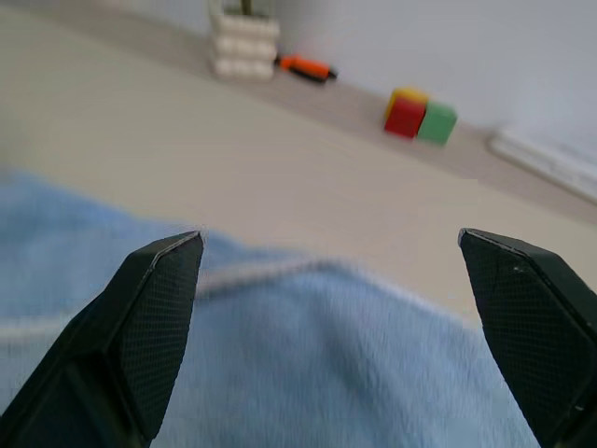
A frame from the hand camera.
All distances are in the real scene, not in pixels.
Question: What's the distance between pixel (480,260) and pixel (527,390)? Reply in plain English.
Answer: Just about 0.031 meters.

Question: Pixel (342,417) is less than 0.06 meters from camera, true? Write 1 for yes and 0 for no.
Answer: 0

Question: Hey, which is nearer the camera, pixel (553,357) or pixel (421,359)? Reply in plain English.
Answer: The nearer one is pixel (553,357).

